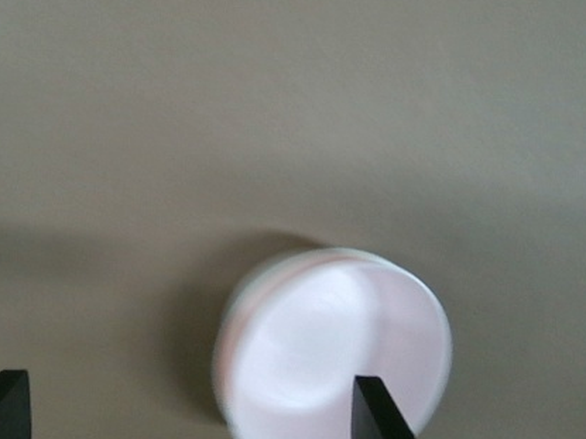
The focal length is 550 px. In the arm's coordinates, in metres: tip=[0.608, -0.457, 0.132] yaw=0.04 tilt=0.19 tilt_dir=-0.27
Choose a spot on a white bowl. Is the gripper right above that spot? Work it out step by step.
White bowl: at (317, 319)
Spot straight below the gripper: (162, 283)
Gap right in the image ~ 0.078 m
Gap up in the image ~ -0.019 m
Image right, in the arm's axes = (cos(yaw), sin(yaw)) = (cos(0.04), sin(0.04)) = (0.999, 0.040)
Image up, in the arm's axes = (-sin(yaw), cos(yaw)) = (-0.040, 0.999)
Move = gap right * image right + gap up * image up = 0.078 * (0.999, 0.040) + (-0.019) * (-0.040, 0.999) = (0.079, -0.016) m
New position = tip + move = (0.608, -0.457) + (0.079, -0.016) = (0.687, -0.473) m
Distance to move = sqrt(0.079**2 + (-0.016)**2) = 0.081 m
Lined up (within 0.02 m)? 0.081 >= 0.02, so no
